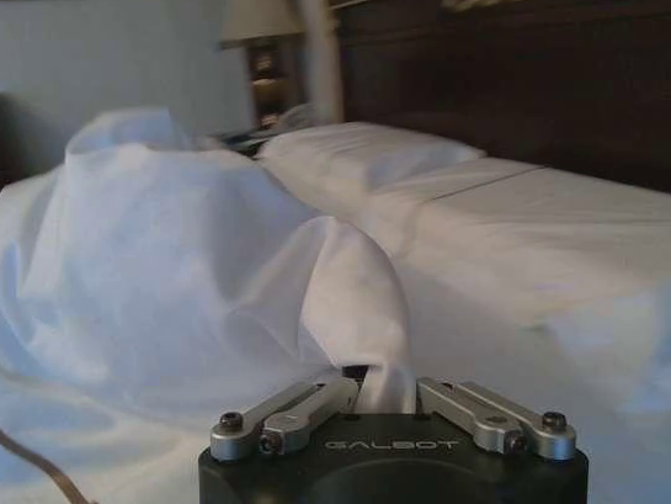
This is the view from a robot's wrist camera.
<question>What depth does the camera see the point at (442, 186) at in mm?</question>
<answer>977</answer>
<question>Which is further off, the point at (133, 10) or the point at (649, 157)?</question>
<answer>point at (133, 10)</answer>
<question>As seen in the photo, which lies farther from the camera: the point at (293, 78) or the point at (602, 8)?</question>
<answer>point at (293, 78)</answer>
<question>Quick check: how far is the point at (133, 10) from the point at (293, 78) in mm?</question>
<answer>1462</answer>
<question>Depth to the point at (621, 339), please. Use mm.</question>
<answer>546</answer>
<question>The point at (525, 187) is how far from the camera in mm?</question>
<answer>906</answer>
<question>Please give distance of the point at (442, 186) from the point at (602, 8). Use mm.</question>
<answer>471</answer>
